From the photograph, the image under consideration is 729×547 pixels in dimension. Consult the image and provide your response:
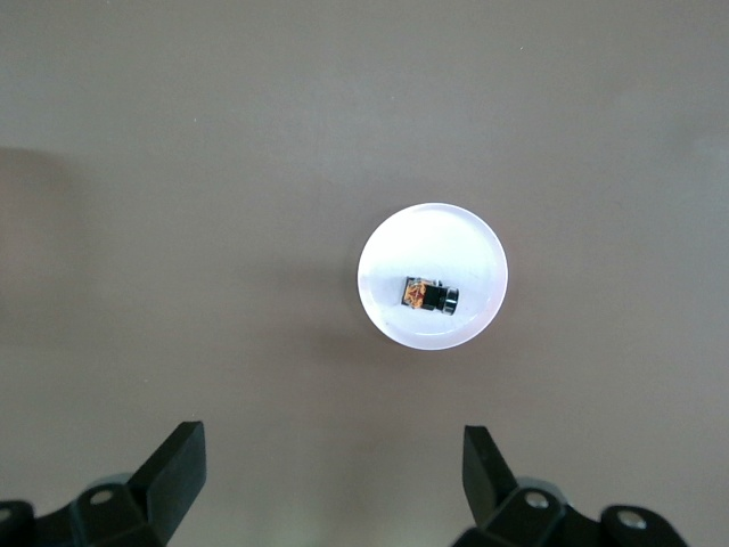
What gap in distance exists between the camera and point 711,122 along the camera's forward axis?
1.711 ft

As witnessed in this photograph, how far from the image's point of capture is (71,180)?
1.800 ft

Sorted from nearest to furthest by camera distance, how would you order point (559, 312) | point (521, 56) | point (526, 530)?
point (526, 530) → point (521, 56) → point (559, 312)

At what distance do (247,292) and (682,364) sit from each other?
1.905 feet

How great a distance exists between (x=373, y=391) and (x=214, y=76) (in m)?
0.44

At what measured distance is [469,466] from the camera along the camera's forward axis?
139 millimetres

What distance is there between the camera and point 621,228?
1.795ft

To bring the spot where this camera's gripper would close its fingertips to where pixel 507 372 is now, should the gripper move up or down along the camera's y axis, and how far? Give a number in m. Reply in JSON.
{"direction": "down", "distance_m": 0.069}

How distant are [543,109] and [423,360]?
1.131ft

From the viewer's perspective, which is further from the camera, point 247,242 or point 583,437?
point 583,437

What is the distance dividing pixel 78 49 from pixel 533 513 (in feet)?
2.14

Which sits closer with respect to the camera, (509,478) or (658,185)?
(509,478)

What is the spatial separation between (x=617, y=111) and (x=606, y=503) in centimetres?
52.9

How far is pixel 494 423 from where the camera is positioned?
59.9 centimetres

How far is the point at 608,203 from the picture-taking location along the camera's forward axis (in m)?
0.54

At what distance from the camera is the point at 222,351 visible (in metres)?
0.59

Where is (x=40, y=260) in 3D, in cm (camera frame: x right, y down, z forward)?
(-42.6, -1.9, 56.8)

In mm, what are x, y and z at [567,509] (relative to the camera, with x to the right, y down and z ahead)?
(48, 56, 104)

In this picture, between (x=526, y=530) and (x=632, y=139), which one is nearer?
(x=526, y=530)

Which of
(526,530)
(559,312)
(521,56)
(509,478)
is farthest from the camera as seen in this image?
(559,312)

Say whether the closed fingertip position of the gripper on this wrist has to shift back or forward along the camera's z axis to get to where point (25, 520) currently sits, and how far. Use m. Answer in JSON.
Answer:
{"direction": "back", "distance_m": 0.062}

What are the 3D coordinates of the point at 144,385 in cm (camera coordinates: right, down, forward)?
(-30.5, 15.1, 59.8)

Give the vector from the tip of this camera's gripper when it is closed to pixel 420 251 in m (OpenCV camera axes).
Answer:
(0.078, -0.090, 0.389)

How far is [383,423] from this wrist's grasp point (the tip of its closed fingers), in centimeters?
46.2

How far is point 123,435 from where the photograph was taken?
0.61 metres

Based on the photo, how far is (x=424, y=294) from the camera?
0.54m

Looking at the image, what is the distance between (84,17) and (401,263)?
475 mm
